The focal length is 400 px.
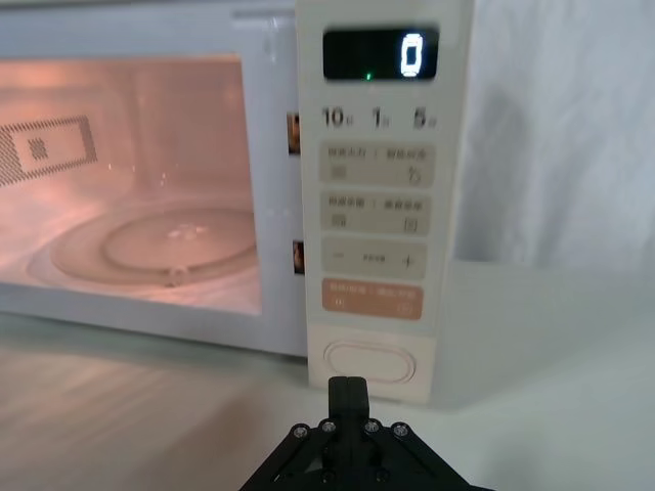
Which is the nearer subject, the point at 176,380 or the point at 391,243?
the point at 391,243

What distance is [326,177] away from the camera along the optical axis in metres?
0.213

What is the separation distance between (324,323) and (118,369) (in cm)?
17.5

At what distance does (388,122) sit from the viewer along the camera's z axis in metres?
0.195

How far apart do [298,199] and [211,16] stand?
100mm

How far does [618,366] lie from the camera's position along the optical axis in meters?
0.307

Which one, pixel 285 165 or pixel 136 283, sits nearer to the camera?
pixel 285 165

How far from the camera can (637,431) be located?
0.832 feet

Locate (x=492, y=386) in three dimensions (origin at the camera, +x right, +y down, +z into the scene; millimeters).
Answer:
(120, 100, 290)

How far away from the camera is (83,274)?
0.346 metres

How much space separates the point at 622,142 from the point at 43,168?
2.171 ft

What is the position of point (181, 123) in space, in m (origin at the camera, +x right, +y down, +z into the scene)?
(-0.191, -0.165, 0.531)

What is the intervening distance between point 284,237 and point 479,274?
11.22 inches

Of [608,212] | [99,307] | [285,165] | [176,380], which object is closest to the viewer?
[285,165]

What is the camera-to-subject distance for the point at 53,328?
1.159 ft

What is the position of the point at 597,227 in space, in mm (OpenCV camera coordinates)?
(350, -27, 516)

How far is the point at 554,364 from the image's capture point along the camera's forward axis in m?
0.310

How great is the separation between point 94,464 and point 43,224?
0.971 feet

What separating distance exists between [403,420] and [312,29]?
0.235m

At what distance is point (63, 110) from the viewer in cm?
44.3

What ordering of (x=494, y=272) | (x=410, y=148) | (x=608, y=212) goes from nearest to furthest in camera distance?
(x=410, y=148), (x=494, y=272), (x=608, y=212)

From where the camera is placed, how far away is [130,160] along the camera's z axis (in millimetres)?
534
